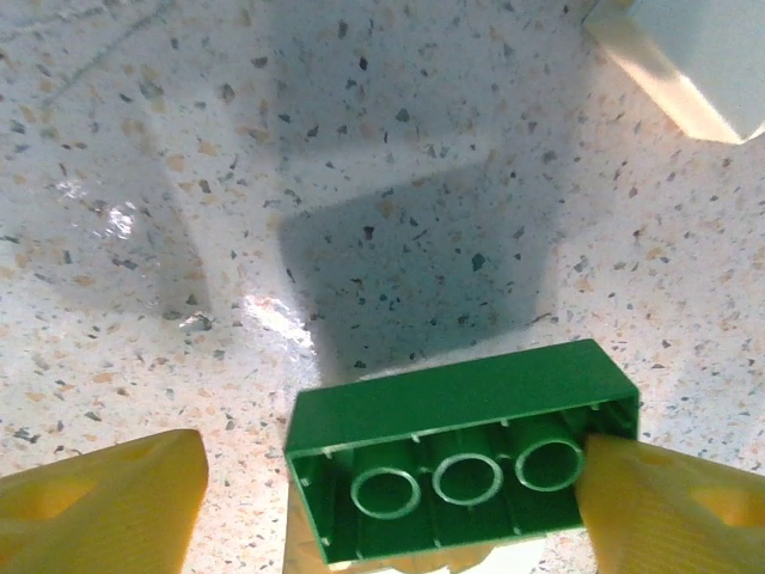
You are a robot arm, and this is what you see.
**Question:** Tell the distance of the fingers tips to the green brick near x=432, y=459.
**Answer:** 0.011 meters

